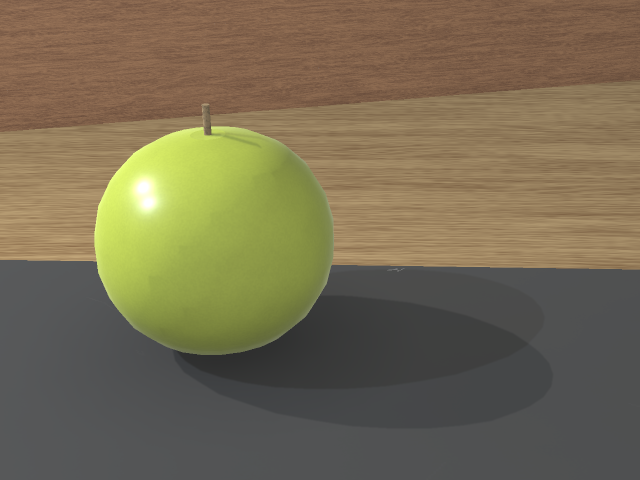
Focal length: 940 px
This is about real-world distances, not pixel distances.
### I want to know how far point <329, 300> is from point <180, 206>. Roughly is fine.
10cm.

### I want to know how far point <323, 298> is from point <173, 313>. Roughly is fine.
9cm.

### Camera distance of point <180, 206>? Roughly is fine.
29cm.

